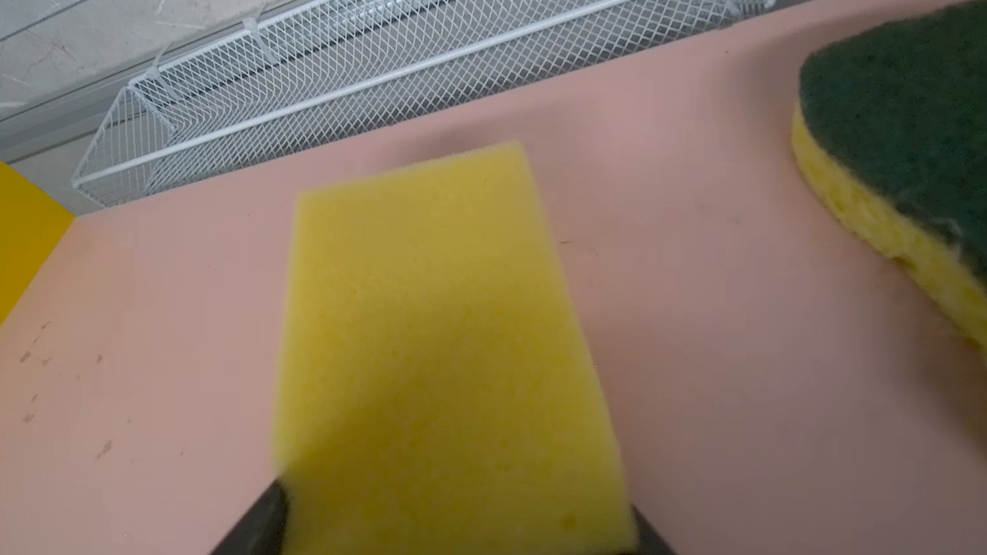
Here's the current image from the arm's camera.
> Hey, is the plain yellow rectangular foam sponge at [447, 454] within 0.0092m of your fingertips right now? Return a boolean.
False
